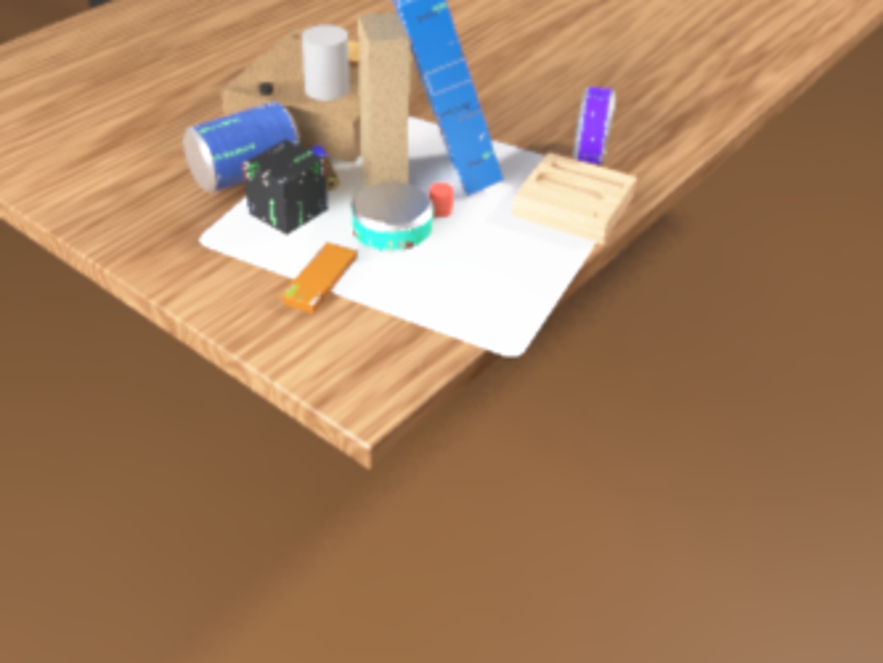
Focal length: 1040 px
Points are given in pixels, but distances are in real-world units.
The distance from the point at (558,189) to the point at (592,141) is 71mm.
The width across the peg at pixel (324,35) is 51mm.
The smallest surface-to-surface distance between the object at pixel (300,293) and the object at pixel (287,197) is 45mm.
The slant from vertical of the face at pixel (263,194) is 0°.
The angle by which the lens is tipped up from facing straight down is 48°.
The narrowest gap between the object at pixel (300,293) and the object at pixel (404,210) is 16mm.
